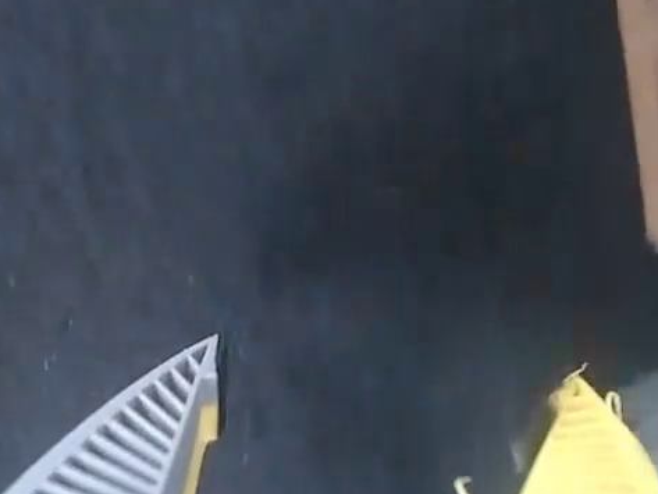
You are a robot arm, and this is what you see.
Tell me the distance from the viewpoint to the surface at (49, 358).
15.4 cm
i need the depth for the surface at (333, 214)
14.5 cm
distance camera the surface at (128, 53)
14.2 cm
How far away does the surface at (242, 354) sit from the point where this was shot?
15.1 cm
What's the z-distance of the surface at (607, 311) from the camera?
14.5 cm
Tell me how far into the scene the surface at (447, 444) sits, measured from the camera.
15.2 cm
From the surface at (607, 311), how far is the surface at (479, 54)?
6.3 cm
If you stretched a string from the surface at (447, 444) straight to the surface at (49, 358), how long would it be?
10.0 cm
